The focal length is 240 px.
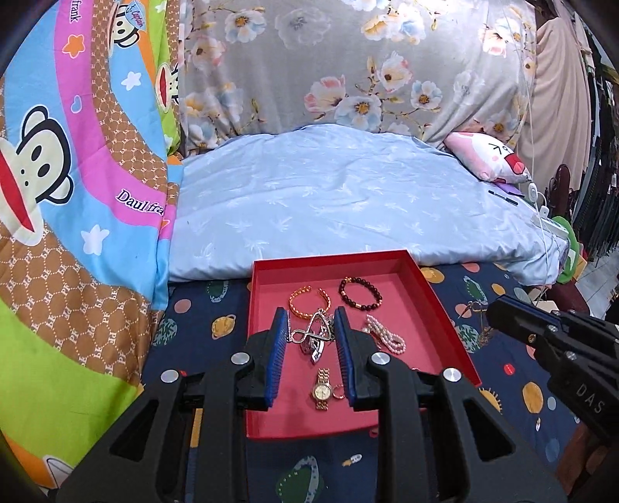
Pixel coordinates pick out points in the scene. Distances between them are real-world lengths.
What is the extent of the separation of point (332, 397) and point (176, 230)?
1.275ft

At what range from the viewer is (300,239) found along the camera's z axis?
40.3 centimetres

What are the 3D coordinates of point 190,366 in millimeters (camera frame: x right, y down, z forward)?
(-151, 146, 249)

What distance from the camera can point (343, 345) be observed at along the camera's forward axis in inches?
3.50

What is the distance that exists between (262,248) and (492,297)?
0.422 metres

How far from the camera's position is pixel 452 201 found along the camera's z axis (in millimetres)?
568

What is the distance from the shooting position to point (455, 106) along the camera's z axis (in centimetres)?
82.8

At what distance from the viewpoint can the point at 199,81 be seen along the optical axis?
726mm

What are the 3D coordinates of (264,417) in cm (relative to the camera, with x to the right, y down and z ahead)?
(-4.9, 17.8, 20.6)

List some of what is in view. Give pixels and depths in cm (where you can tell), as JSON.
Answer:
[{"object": "pale blue quilt", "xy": [348, 201], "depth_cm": 51.5}, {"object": "pink plush pillow", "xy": [487, 163], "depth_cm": 74.4}, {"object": "dark bead bracelet", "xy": [359, 293]}, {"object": "silver earring", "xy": [309, 334], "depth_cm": 28.2}, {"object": "gold bangle", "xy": [309, 300]}, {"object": "gold watch", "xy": [322, 392], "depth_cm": 22.1}]

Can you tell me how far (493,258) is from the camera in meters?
0.408

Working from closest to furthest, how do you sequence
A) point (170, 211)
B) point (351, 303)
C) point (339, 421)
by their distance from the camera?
point (339, 421) < point (351, 303) < point (170, 211)

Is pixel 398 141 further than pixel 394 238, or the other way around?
pixel 398 141

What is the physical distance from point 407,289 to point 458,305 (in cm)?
9.5

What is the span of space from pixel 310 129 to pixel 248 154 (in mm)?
340

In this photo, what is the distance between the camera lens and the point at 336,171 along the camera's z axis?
66.4 centimetres

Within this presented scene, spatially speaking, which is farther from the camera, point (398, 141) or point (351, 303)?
point (398, 141)

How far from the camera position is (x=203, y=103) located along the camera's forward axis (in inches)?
31.79
